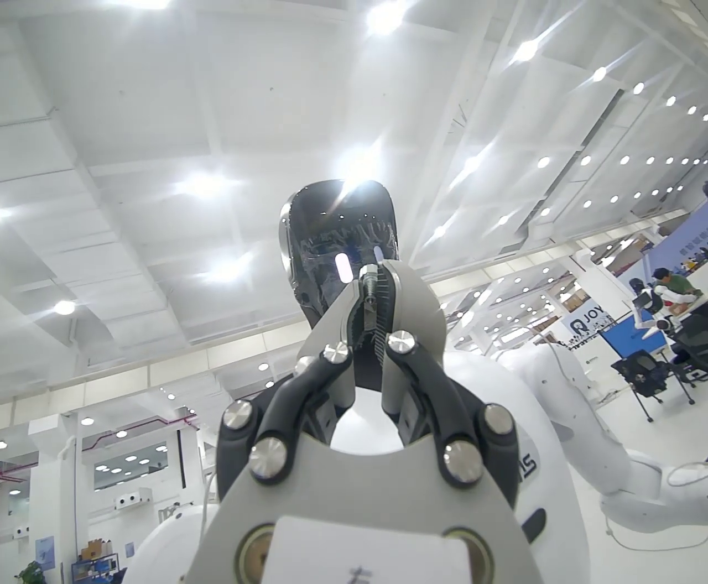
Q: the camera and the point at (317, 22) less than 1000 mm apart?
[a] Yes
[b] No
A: [b]
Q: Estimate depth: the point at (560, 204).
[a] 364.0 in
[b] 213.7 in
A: [b]
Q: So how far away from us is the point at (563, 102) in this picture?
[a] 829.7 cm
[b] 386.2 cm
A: [b]
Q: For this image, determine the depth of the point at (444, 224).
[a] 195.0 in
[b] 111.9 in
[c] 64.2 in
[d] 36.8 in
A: [a]
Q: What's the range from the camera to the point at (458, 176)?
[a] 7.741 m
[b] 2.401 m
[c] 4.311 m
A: [c]
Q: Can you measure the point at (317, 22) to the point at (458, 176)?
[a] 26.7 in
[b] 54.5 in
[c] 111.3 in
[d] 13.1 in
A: [c]
